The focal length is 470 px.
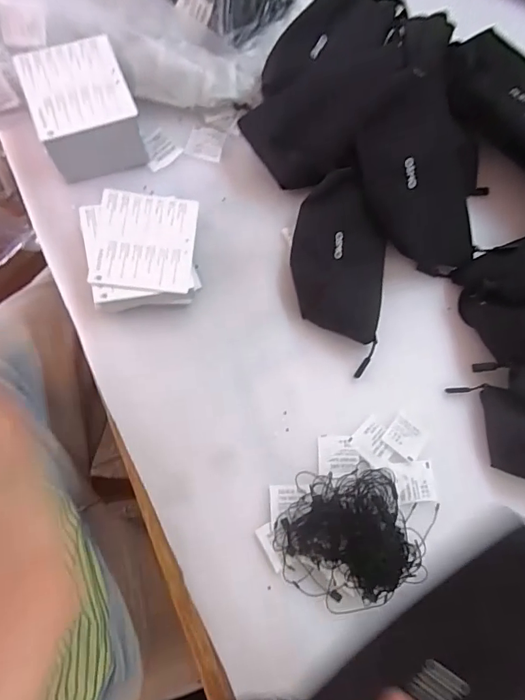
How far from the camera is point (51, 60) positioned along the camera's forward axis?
0.51m

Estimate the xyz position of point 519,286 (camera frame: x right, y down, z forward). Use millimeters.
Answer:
(253, -59, 461)

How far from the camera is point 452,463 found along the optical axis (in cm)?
44.2

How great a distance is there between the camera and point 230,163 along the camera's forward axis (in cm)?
54.8

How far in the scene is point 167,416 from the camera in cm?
44.5

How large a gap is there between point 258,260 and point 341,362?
0.447ft

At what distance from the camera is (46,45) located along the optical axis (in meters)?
0.51

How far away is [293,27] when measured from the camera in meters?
0.56

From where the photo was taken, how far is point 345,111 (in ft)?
1.64

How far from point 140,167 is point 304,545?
42.1 centimetres

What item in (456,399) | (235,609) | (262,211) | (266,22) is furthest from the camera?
(266,22)

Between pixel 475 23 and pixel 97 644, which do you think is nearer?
pixel 97 644

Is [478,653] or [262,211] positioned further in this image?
[262,211]

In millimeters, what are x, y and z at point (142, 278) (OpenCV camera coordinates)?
(-110, -62, 455)

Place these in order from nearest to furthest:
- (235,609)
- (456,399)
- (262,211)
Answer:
(235,609) < (456,399) < (262,211)

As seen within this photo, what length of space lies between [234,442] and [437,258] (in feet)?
0.94

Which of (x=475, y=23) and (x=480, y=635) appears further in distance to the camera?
(x=475, y=23)

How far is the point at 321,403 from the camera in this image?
0.45 m

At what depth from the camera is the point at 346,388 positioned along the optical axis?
1.514 feet

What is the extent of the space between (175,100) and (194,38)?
6.0 cm

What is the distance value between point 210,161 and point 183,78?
8.2cm

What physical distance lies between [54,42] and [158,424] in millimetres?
390

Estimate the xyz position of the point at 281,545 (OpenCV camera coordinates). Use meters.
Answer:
(0.017, 0.174, 0.394)
